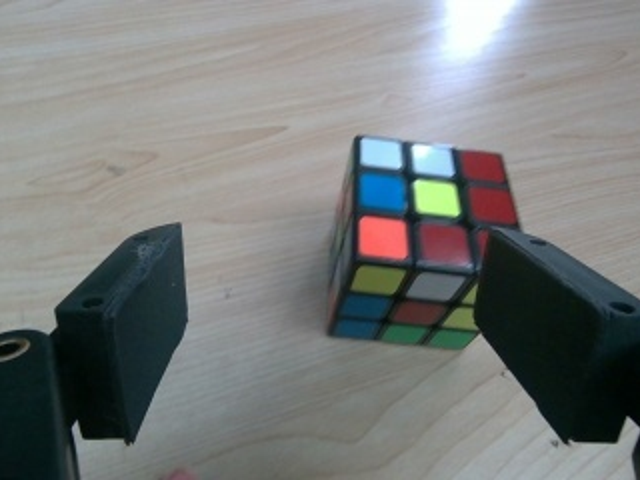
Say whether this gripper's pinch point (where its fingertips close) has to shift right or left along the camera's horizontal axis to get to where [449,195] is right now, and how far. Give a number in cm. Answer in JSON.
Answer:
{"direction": "right", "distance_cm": 4.1}

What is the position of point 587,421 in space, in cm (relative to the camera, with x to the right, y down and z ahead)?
(4.4, 3.0, 7.3)

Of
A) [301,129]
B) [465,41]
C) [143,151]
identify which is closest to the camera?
[143,151]

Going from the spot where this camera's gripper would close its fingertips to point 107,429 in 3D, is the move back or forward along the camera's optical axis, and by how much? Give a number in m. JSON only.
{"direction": "back", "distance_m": 0.047}

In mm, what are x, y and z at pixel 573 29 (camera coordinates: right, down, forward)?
(197, -165, 350)

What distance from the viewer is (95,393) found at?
65 millimetres

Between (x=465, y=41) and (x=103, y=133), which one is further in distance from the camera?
(x=465, y=41)

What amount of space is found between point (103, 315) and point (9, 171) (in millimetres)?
191

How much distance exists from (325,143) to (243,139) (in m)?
0.045

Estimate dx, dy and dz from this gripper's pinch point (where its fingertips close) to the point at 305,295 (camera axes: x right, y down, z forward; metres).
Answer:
(-0.009, 0.016, 0.071)

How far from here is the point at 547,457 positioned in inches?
6.28

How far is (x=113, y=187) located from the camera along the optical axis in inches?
8.08

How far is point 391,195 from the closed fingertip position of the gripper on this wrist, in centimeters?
4.5

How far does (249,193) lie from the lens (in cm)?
21.3

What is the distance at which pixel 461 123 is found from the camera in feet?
0.868

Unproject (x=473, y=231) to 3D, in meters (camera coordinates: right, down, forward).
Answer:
(0.049, -0.003, 0.143)

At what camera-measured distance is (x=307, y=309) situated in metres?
0.181

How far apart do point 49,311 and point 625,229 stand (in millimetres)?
273

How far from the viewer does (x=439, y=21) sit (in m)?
0.334

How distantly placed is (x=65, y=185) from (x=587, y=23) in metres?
0.398

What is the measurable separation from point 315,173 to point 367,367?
0.103 meters

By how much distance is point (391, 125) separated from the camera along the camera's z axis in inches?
10.08

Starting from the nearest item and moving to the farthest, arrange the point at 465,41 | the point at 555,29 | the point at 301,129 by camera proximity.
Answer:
the point at 301,129
the point at 465,41
the point at 555,29

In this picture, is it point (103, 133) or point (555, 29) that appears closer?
point (103, 133)

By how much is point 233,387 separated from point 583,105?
0.915 feet

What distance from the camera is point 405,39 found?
0.314 m

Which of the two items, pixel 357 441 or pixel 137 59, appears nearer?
pixel 357 441
